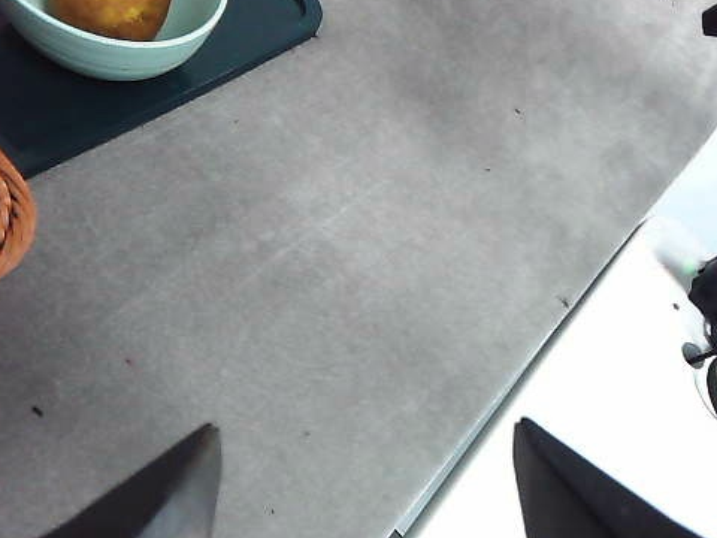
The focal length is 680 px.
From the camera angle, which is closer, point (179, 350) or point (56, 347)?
point (56, 347)

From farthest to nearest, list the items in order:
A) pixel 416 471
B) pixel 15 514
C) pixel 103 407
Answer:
pixel 416 471, pixel 103 407, pixel 15 514

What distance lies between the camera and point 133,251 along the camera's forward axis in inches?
13.59

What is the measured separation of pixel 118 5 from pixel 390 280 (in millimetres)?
207

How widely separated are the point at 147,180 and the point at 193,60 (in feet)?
0.298

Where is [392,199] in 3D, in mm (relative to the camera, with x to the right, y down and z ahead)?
(21, -44, 432)

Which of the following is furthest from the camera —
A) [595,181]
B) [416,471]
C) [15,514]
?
[595,181]

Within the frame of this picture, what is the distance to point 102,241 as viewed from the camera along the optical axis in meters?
0.341

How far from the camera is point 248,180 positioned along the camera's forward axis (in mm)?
394

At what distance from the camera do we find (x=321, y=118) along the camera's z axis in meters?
0.439

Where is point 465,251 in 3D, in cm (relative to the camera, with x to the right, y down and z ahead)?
(6.9, -1.1, 43.7)

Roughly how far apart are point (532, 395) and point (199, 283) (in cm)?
20.7

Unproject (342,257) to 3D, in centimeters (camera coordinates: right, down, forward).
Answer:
(-0.9, -0.7, 39.6)

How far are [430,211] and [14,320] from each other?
249mm

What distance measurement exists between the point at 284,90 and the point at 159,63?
0.095 m

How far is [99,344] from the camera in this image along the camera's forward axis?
0.317 m

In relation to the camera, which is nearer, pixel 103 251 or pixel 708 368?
pixel 103 251

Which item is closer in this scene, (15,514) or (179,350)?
(15,514)

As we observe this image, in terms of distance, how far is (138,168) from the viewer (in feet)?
1.208

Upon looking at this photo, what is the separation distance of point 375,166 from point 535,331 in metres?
0.147

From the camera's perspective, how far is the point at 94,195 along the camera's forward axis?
351 mm

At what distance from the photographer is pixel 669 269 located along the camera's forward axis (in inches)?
20.12

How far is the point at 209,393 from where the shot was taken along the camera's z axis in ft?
1.077
